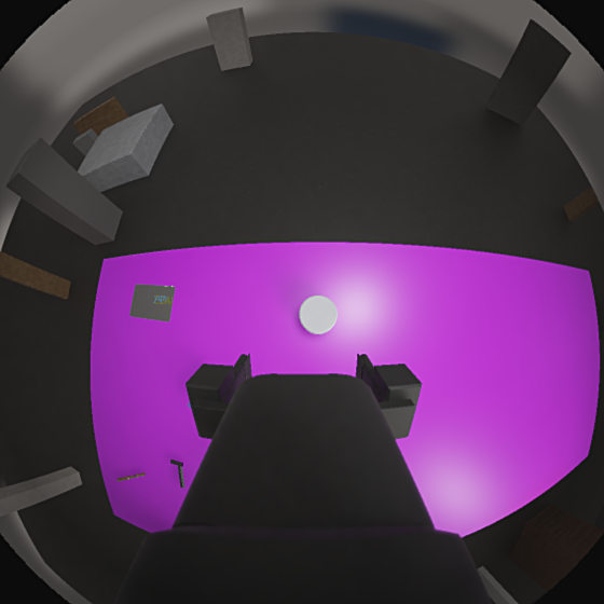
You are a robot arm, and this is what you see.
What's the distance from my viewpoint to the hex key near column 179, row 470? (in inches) 9.9 in.
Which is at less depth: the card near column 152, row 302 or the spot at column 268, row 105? The card near column 152, row 302.
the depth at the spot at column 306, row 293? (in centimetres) Approximately 30.7 cm.
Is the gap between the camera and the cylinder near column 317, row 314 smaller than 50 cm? yep
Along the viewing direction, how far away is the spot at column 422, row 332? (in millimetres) Looks like 290 mm.
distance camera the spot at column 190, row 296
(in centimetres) 31.3 cm, roughly.
